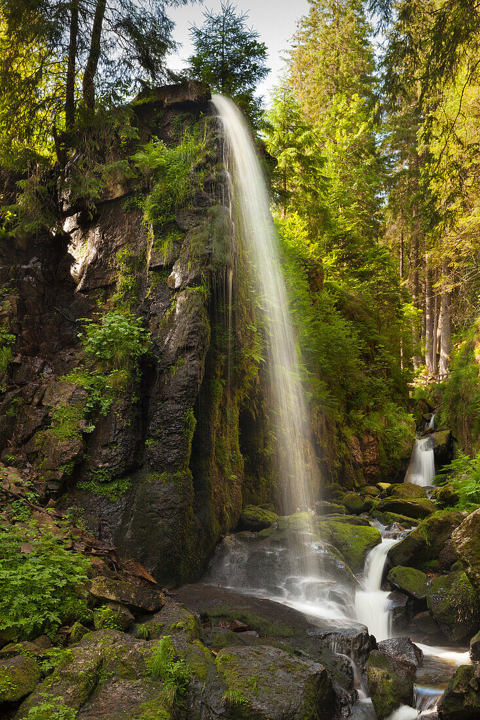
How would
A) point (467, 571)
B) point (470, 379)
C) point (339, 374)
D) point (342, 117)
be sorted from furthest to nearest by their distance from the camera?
1. point (342, 117)
2. point (339, 374)
3. point (470, 379)
4. point (467, 571)

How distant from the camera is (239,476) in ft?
35.1

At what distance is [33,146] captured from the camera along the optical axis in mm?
10820

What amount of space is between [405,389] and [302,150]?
1155 centimetres

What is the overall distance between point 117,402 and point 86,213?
555cm

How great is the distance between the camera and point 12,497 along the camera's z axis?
687 centimetres

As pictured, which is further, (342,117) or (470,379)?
(342,117)

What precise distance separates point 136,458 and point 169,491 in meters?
0.91

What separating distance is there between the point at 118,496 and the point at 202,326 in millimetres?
3673

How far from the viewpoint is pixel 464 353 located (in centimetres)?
1541

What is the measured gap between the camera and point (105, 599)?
5.39 metres

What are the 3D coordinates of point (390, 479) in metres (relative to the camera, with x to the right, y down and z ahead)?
(6.16, 4.89, 17.83)

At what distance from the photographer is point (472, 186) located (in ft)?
36.6

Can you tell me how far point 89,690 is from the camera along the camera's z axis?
402 centimetres

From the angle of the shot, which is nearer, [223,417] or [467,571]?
[467,571]

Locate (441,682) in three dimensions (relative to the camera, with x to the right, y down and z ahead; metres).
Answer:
(2.65, 4.25, 5.75)

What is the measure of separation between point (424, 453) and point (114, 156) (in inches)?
602

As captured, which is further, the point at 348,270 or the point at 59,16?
the point at 348,270

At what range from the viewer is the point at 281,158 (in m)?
16.7

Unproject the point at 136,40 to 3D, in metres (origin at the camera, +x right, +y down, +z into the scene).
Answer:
(-2.67, -8.25, 11.25)

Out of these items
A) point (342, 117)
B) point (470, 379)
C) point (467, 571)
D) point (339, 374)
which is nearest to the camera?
point (467, 571)

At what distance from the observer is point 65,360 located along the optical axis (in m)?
9.43

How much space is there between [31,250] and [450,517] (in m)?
11.1
